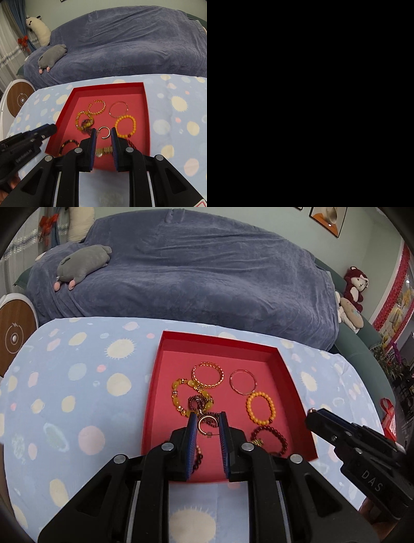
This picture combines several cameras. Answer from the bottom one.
Prompt: What depth does the camera see the shallow red tray @ (x=276, y=387) at in cm? A rough figure will do.
Response: Around 31 centimetres

Prompt: Which is the closer of the two, the tabletop @ (x=77, y=387) or the spot at pixel (x=96, y=282)?
Response: The tabletop @ (x=77, y=387)

Prompt: Say which is more distant from the camera: the spot at pixel (x=335, y=312) or the spot at pixel (x=96, y=284).
Response: The spot at pixel (x=335, y=312)

Prompt: Given 12 centimetres, is the spot at pixel (x=91, y=454) nearer the camera than that?
Response: Nope

Prompt: Find the depth of the spot at pixel (x=147, y=319). Use cm. A rough figure will do.
Response: Around 37 centimetres

Prompt: What's the as-the-crow-flies distance from the shallow red tray @ (x=276, y=387) to the tabletop @ (x=77, y=387) in cm? A rough figure will do.
Response: Around 39 centimetres

Prompt: If I'm looking through this camera, how far away is the spot at pixel (x=135, y=454) in cm? A rough figure will do.
Response: Around 18 centimetres

